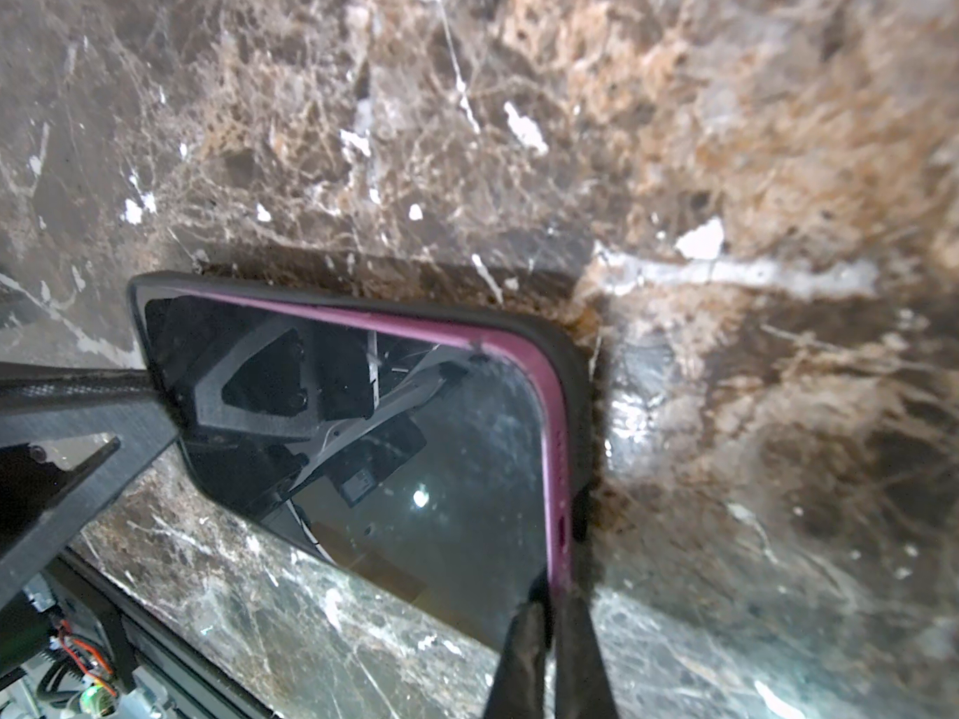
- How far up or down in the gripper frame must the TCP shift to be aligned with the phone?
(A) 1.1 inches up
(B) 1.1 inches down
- (A)
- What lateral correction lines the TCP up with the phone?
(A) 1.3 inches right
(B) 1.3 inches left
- (B)
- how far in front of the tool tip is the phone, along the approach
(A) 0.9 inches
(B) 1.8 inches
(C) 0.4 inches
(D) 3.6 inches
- (A)
